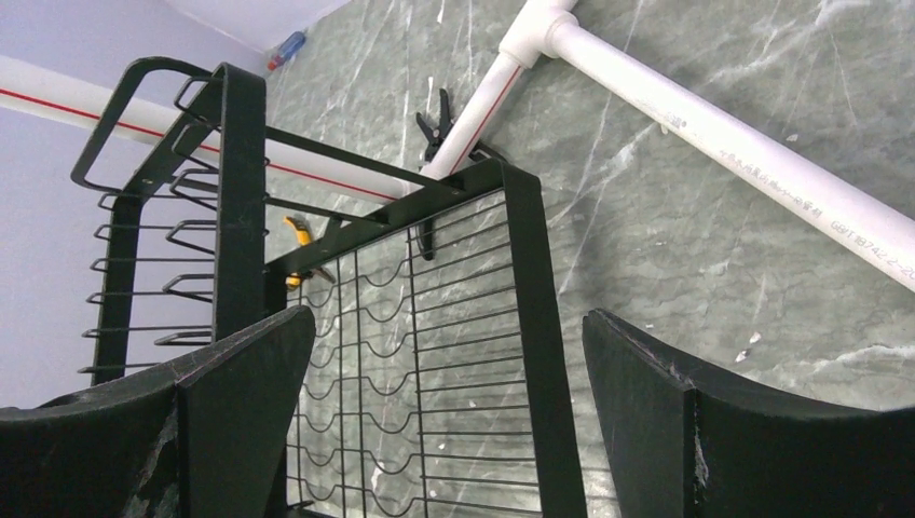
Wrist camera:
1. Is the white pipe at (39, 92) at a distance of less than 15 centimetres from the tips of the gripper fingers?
no
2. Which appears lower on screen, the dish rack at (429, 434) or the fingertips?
the dish rack at (429, 434)
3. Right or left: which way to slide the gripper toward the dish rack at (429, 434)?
left
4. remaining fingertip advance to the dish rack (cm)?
about 7.0 centimetres
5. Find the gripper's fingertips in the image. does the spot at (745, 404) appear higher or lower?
lower
